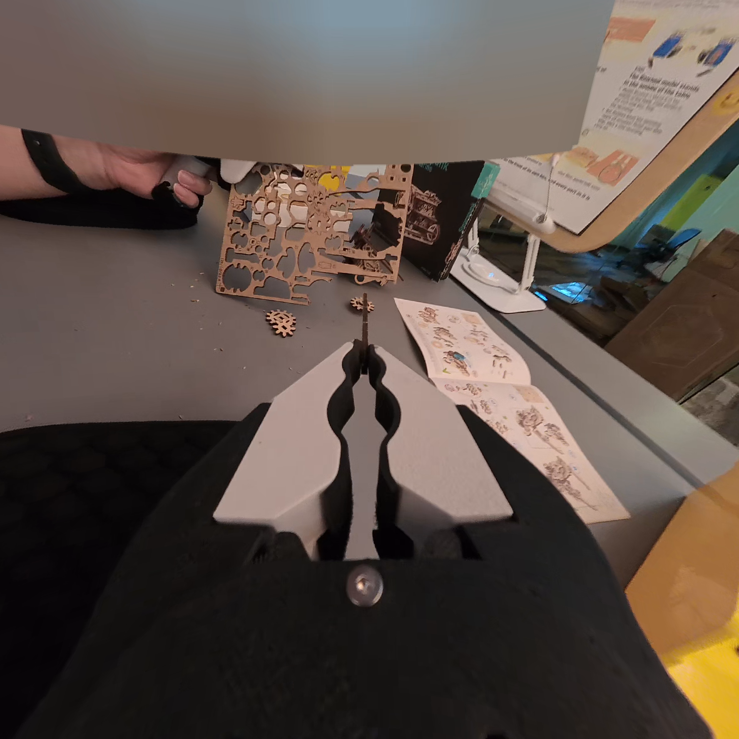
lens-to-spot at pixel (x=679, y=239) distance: 178.4 in
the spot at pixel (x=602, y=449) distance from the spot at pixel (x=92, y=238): 22.6 in
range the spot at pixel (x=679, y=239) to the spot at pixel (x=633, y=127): 242.2 in
